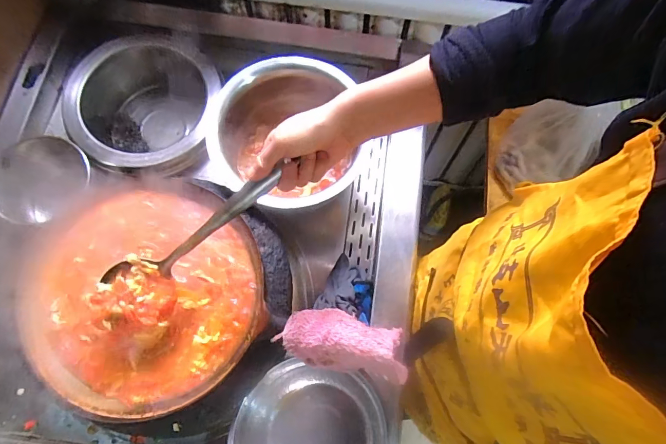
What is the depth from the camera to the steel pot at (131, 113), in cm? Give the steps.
Edge pixels: (62, 89), (220, 89)
Actual span across the view: about 32.3 cm
Apparent span = 220 - 62 = 158 px
Focal length: about 380 px
Distance from the camera = focal length * actual span / apparent span = 380 * 32.3 / 158 = 77.7 cm
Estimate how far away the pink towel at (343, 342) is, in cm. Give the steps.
Edge pixels: (278, 337), (406, 367)
Actual span across the view: about 16.7 cm
Apparent span = sqrt((406 - 278)^2 + (367 - 337)^2) = 131 px
Distance from the camera = focal length * actual span / apparent span = 380 * 16.7 / 131 = 48.4 cm
